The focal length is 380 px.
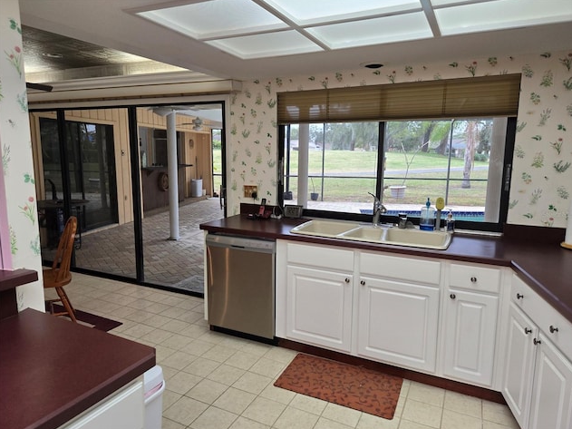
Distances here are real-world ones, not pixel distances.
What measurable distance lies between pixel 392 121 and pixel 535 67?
38.7 inches

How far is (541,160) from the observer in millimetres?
2546

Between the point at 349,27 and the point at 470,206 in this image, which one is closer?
the point at 349,27

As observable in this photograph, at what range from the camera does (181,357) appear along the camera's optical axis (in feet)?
9.15

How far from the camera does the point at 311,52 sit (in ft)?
8.14

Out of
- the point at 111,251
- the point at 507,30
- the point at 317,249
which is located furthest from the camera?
the point at 111,251

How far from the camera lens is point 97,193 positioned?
5.63m

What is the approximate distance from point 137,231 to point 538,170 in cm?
380

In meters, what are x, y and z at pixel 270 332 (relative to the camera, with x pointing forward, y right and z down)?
(2.93, -0.12, 0.91)

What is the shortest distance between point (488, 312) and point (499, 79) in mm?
1571

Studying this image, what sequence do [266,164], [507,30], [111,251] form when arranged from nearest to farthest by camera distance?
[507,30], [266,164], [111,251]

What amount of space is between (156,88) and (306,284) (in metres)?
2.46

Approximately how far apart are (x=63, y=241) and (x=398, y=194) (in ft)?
9.46

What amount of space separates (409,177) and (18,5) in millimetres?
2847

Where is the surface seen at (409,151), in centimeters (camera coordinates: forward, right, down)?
(320, 104, -53)

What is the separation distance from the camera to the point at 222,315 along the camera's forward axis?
308cm

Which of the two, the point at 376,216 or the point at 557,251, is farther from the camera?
the point at 376,216

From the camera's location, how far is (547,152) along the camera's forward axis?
2.52 meters

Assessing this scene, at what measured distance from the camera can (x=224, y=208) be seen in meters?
3.80

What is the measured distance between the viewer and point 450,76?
2.72 meters

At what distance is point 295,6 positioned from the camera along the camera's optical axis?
1890 mm

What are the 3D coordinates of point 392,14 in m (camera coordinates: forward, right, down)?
(1.85, 0.52, -0.98)

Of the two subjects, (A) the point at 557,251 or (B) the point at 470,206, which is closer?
(A) the point at 557,251
